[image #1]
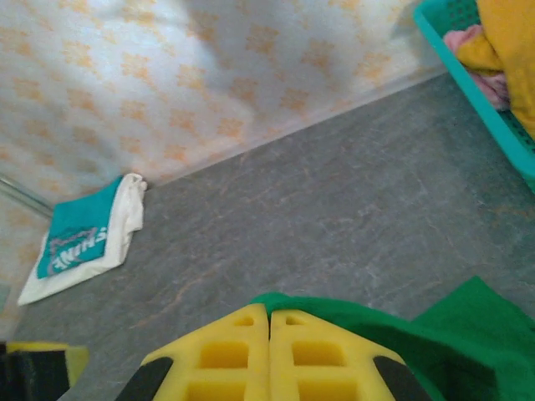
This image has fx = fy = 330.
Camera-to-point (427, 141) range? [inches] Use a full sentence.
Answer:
The depth of point (427, 141) is 17.5 in.
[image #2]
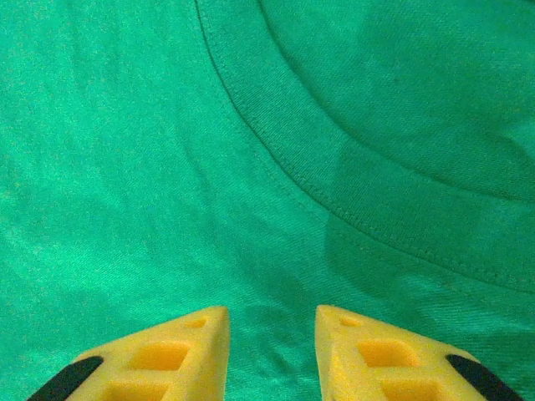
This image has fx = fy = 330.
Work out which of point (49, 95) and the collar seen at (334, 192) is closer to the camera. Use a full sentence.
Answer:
Between the collar seen at (334, 192) and point (49, 95), the nearer to the camera turns out to be the collar seen at (334, 192).
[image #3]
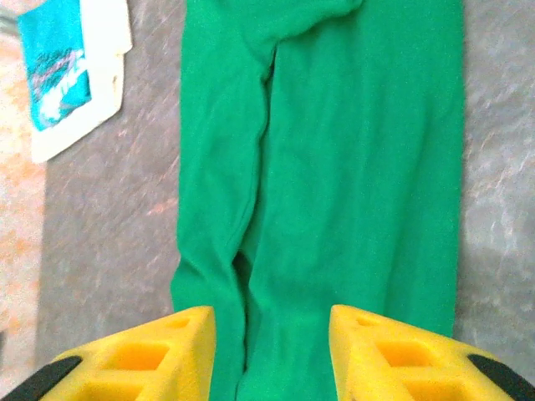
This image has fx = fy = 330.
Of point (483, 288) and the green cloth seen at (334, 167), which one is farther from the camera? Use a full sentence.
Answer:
Between the green cloth seen at (334, 167) and point (483, 288), the object deeper in the scene is the green cloth seen at (334, 167).
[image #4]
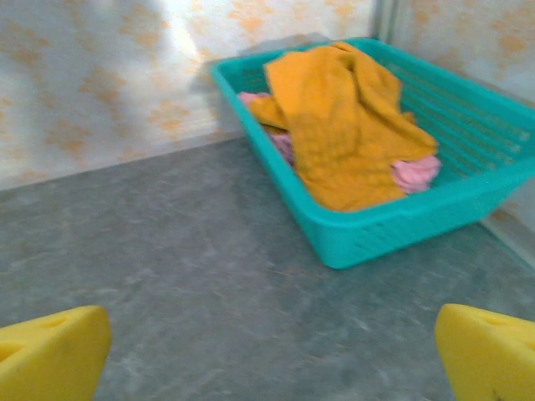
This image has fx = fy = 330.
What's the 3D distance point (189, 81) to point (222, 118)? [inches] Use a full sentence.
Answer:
Taking depth into account, point (189, 81) and point (222, 118) are 3.0 in apart.
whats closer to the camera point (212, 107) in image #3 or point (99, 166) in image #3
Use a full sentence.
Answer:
Comparing how far point (212, 107) in image #3 and point (99, 166) in image #3 are from the camera, the nearer is point (212, 107) in image #3.
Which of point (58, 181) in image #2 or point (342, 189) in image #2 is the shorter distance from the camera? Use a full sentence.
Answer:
Of point (58, 181) in image #2 and point (342, 189) in image #2, nearest the camera position is point (342, 189) in image #2.
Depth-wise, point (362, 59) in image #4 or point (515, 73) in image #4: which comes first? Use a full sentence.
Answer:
In the comparison between point (362, 59) in image #4 and point (515, 73) in image #4, the closer to the camera is point (515, 73) in image #4.
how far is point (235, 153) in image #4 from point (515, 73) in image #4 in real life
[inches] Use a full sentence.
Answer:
The vector from point (515, 73) in image #4 to point (235, 153) in image #4 has a length of 13.5 in.
